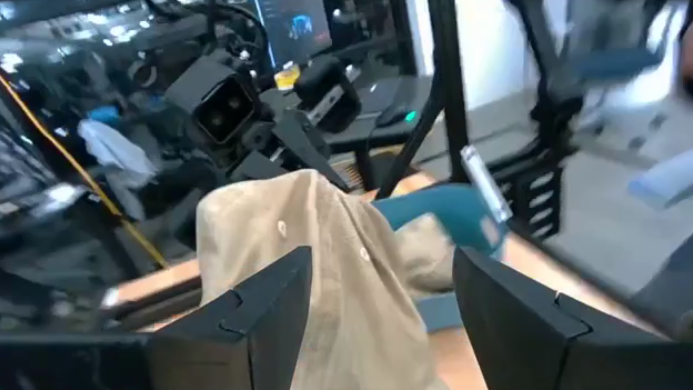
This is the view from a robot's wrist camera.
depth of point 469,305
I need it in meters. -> About 0.093 m.
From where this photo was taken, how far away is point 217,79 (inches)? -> Roughly 10.6 in.
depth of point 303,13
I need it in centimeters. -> It's roughly 133.4 cm from the lens.
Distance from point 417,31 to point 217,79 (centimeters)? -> roughly 347.6 cm
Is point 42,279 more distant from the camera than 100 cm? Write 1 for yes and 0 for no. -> 1
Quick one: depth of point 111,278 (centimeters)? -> Estimated at 245.6 cm.
